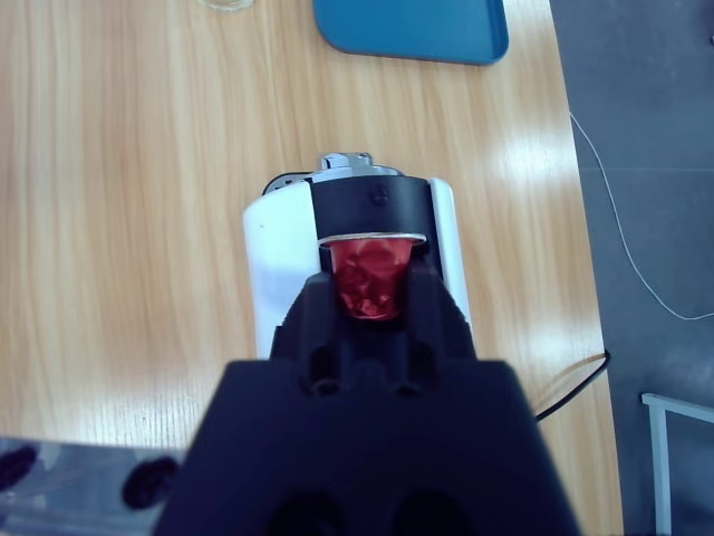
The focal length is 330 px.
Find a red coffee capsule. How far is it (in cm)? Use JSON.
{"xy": [368, 280], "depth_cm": 11.5}
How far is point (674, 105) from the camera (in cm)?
163.7
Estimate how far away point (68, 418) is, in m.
0.27
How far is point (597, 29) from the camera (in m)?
1.52
